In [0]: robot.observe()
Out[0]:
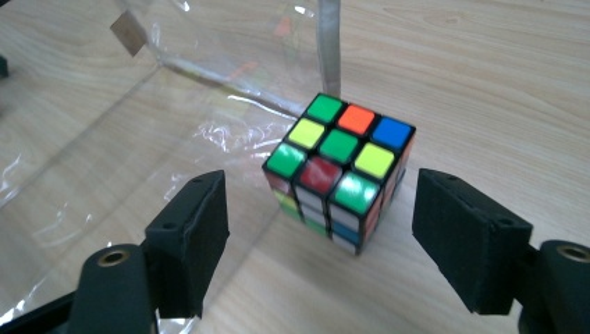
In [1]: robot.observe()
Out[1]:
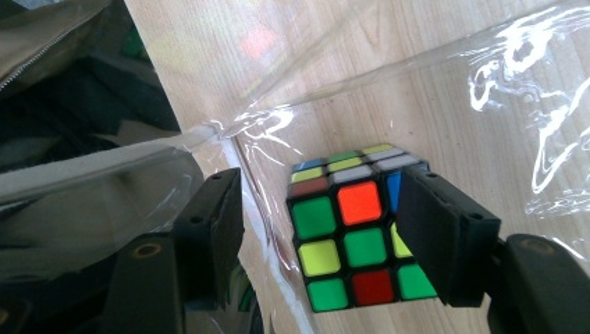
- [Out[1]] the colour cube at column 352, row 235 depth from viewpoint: 12.6 cm.
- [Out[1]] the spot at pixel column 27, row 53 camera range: 24.5 cm.
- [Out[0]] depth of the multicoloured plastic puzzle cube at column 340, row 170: 13.8 cm.
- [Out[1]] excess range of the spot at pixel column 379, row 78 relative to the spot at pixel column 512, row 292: 10.4 cm.
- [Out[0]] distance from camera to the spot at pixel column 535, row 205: 17.4 cm.
